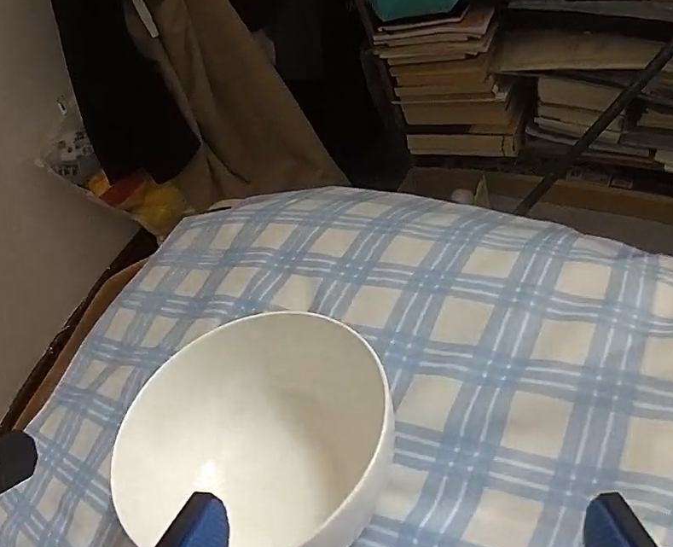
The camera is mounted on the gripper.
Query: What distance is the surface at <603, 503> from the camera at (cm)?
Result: About 9.0 centimeters from the camera.
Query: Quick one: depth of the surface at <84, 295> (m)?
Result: Depth: 1.131 meters.
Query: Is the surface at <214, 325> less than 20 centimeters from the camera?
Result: no
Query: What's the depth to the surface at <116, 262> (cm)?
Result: Approximately 118.3 centimeters.
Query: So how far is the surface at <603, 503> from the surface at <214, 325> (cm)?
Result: My estimate is 29.1 centimeters.
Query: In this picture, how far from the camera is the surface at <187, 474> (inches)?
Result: I'd say 9.7 inches.
